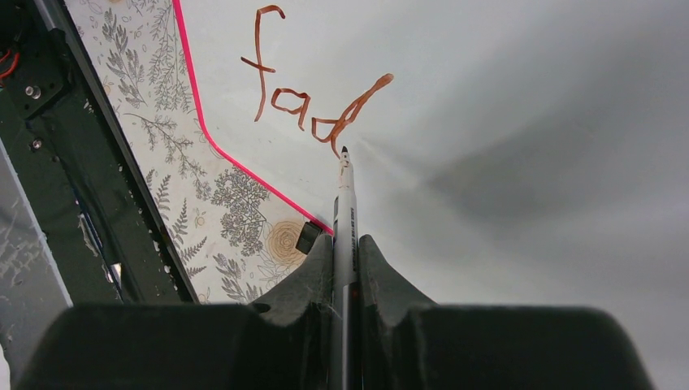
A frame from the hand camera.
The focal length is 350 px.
- camera range to the marker near (x=345, y=211): 150mm
- greater camera distance (the point at (x=503, y=106), the point at (x=84, y=280)): the point at (x=84, y=280)
- closest between the point at (x=111, y=238) and the point at (x=651, y=322): the point at (x=651, y=322)
- the point at (x=75, y=120) depth: 367mm
- measured depth of the point at (x=127, y=256): 352mm
- the point at (x=84, y=280) → the marker near (x=345, y=211) length: 354mm
- depth of the point at (x=73, y=164): 366mm
